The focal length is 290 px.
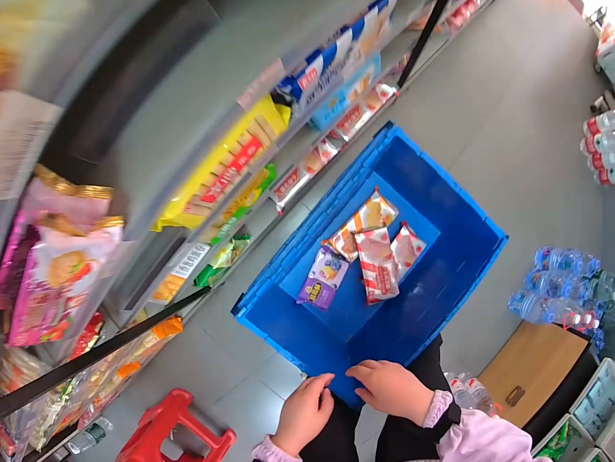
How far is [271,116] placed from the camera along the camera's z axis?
34.4 centimetres

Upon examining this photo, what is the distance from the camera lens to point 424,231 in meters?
0.950

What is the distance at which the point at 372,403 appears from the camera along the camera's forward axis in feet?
1.147

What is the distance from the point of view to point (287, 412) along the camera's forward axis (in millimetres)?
346

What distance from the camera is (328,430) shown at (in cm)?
54.7

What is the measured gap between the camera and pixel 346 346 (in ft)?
3.161

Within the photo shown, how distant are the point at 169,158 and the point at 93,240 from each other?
10.3cm

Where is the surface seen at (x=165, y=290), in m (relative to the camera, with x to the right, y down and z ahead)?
(-0.312, 0.134, 0.583)

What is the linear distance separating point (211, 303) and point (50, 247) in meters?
0.858

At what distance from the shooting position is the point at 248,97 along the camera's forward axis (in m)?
0.235

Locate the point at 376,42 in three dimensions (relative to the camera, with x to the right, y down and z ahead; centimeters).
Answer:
(11.7, -29.6, 38.2)

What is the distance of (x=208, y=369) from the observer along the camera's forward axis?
97.6 cm

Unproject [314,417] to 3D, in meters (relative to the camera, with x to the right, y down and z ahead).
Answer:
(0.015, 0.258, 0.345)

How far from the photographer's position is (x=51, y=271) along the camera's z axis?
0.566ft

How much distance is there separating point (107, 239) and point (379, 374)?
1.205 ft
